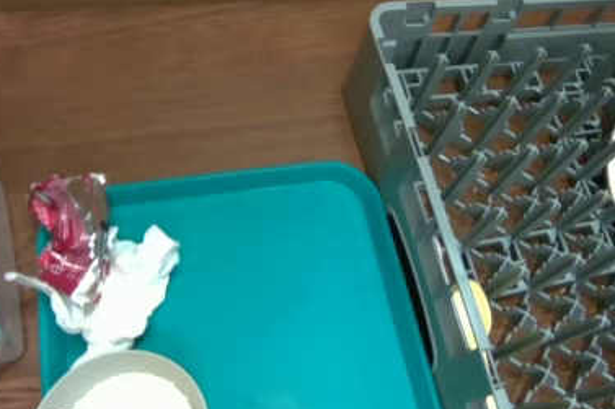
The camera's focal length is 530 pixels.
> Before the grasp: does the red-and-silver wrapper at pixel (67, 197) fit within a 2 centimetres grip aperture? Answer yes or no.
no
> Quick one: depth of the red-and-silver wrapper at pixel (67, 197) in centimeters? Just the number.
41.2
